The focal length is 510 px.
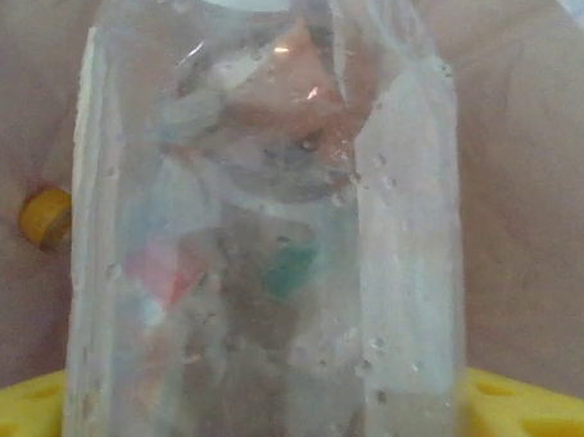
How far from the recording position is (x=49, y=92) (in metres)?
0.200

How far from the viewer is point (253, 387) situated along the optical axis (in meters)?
0.065

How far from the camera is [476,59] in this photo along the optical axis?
197mm

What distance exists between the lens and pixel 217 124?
7.4cm

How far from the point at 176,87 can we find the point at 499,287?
0.197m

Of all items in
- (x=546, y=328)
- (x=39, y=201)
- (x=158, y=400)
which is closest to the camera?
(x=158, y=400)

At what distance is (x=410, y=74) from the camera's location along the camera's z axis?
0.247 feet

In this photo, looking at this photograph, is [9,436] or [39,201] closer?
[9,436]

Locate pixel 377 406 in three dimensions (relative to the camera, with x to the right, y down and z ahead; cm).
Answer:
(1.1, 2.3, 6.4)

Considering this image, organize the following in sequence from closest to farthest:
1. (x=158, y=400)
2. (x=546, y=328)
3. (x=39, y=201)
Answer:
(x=158, y=400), (x=546, y=328), (x=39, y=201)

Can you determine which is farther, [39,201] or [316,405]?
[39,201]

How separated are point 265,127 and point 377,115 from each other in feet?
0.055

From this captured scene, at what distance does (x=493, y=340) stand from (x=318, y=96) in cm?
19.9

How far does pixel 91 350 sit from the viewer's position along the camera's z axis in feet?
0.206

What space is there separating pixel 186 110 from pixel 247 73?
11 mm

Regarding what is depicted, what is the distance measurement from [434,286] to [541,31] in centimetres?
13.9

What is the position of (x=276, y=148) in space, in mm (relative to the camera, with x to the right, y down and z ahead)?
(-2, -10, 73)

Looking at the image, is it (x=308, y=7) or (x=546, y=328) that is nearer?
(x=308, y=7)

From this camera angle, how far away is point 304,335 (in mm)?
67

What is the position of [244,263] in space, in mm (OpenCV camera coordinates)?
(-7, 6, 68)

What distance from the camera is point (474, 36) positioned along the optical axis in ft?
0.623

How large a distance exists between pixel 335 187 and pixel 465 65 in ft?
0.509

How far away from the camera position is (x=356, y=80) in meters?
0.077
